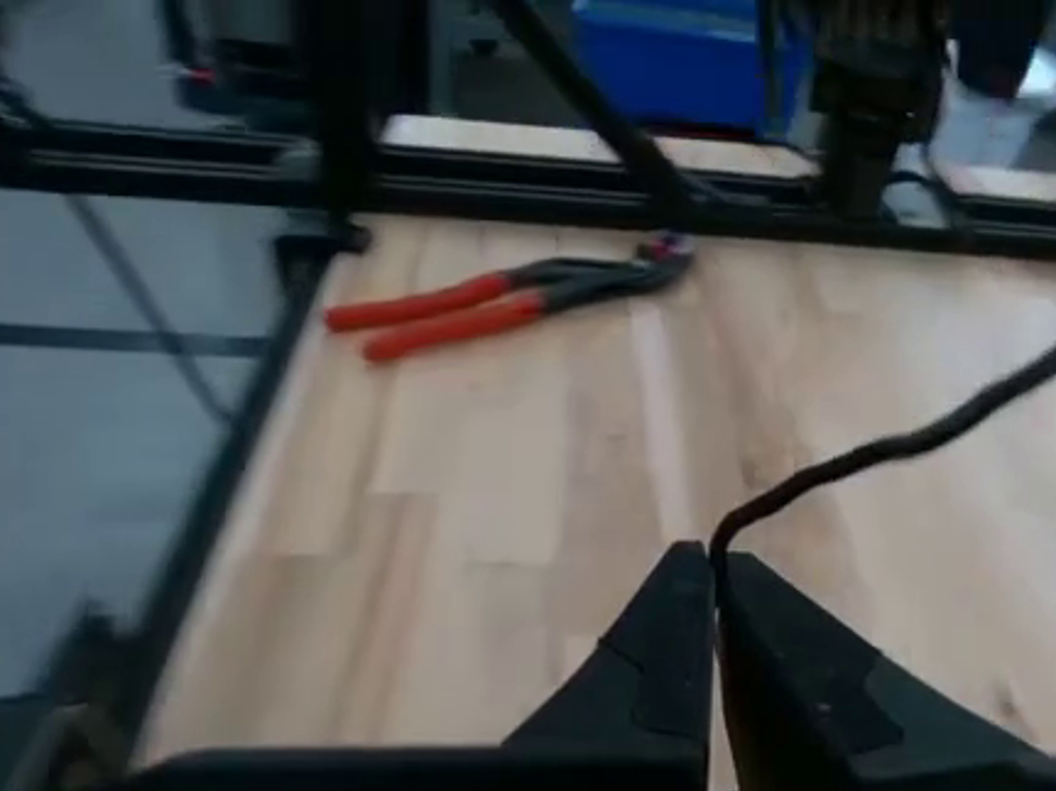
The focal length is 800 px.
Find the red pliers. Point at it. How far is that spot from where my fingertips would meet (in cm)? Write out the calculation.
Where the fingertips would meet: pixel (717, 580), depth ≈ 10.9 cm
Red pliers: pixel (444, 317), depth ≈ 44.6 cm
Forward = object depth - fingertip depth = 44.6 - 10.9 = 33.7 cm
Right of the fingertips ≈ -12.1 cm
Down from the fingertips ≈ -9.1 cm
Distance = √(forward² + right² + down²) = √(33.7² + (-12.1)² + (-9.1)²) = 36.9 cm
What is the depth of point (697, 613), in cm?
8.3
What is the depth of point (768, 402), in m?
0.437
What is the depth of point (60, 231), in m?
1.849
